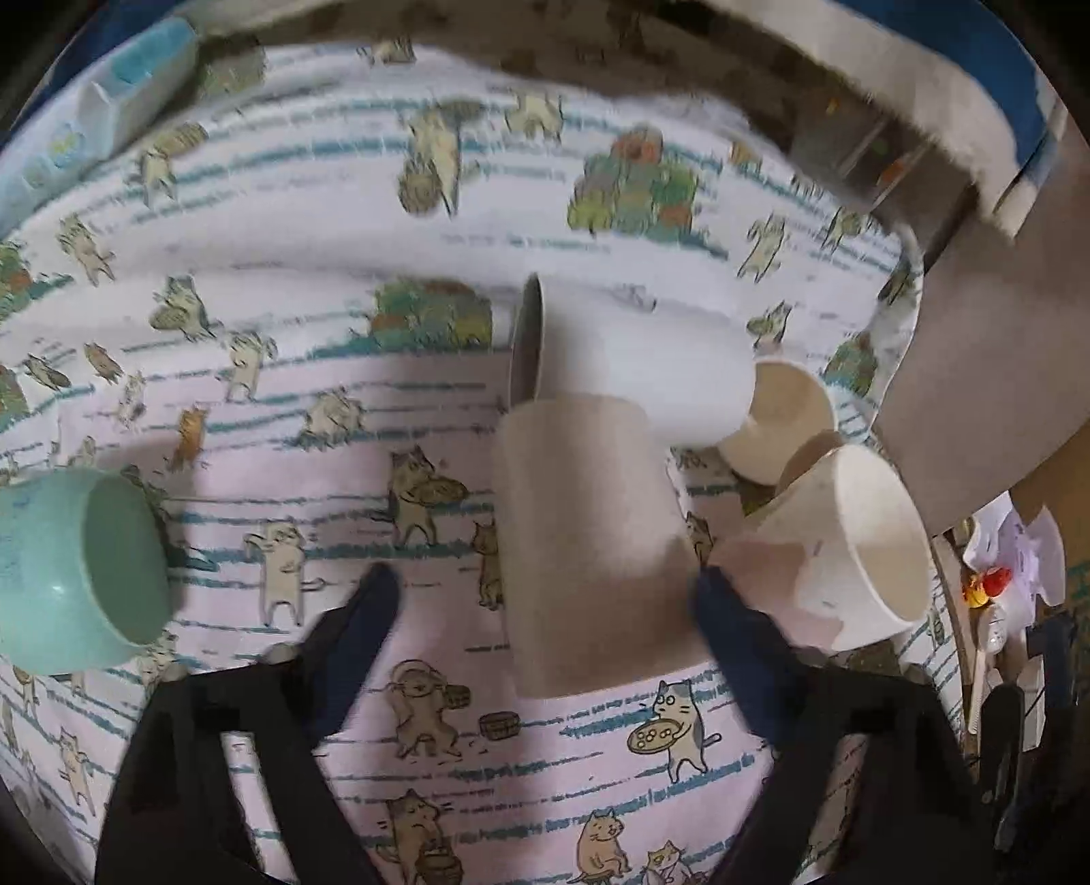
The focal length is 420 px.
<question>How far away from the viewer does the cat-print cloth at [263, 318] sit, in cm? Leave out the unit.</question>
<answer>18.8</answer>
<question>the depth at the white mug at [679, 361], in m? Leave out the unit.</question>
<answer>0.174</answer>
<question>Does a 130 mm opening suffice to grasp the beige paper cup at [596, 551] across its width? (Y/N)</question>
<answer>Y</answer>
